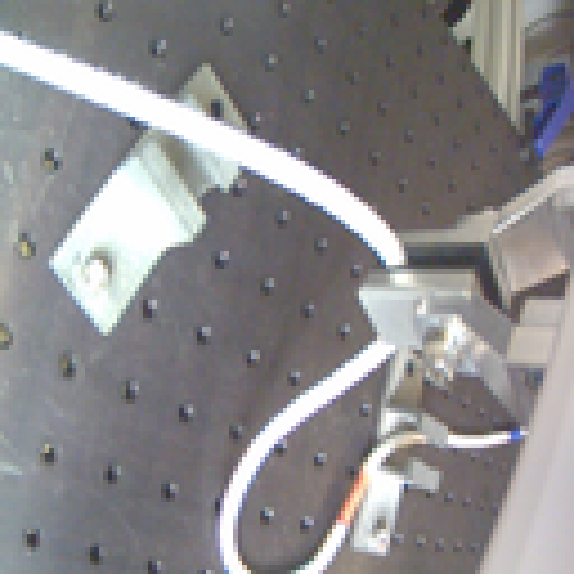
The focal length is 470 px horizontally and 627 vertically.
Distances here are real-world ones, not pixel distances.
The straight-line distance between pixel (136, 38) and pixel (163, 513) is 14.5 centimeters.
Pixel (38, 284) sits 15.2 centimeters from the camera.
Looking at pixel (477, 517) and pixel (136, 38), the one further back is pixel (477, 517).
The camera's distance to pixel (343, 522) comes out to 23.5 centimeters.
